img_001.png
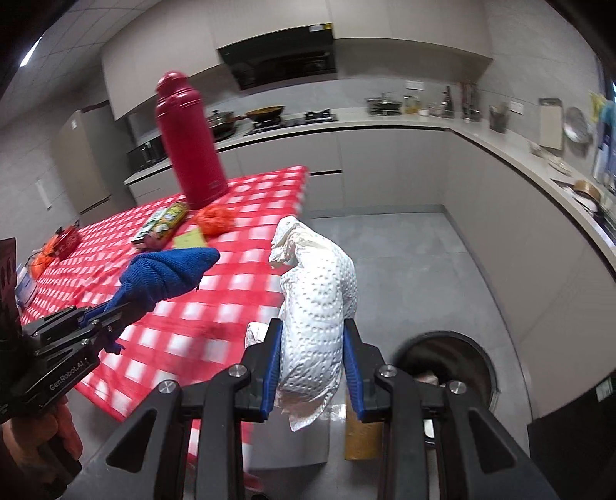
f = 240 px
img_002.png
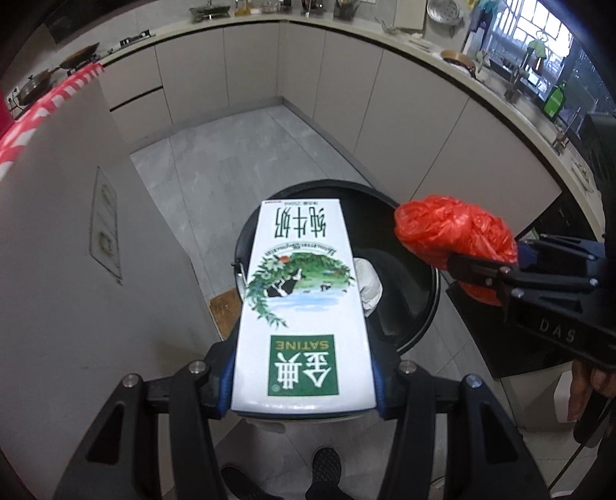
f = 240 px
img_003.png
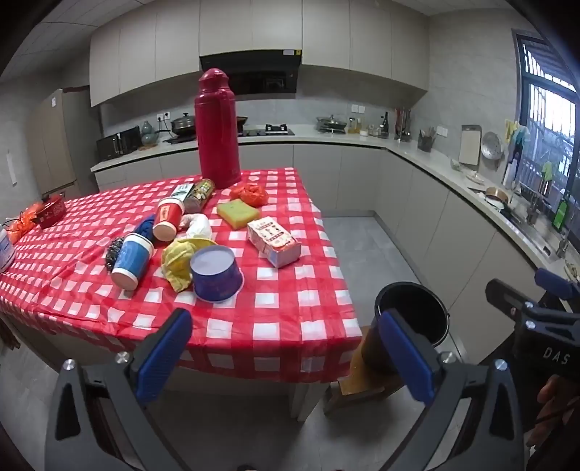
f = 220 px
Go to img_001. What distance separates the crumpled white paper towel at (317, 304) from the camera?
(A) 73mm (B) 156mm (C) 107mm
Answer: C
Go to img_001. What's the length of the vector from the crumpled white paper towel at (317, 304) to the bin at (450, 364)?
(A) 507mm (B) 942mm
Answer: A
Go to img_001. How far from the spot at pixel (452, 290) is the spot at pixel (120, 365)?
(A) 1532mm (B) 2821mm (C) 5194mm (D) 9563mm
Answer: A
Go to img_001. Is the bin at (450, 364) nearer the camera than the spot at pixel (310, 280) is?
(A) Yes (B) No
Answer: B
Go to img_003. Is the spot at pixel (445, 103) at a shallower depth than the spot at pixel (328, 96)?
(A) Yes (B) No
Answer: A
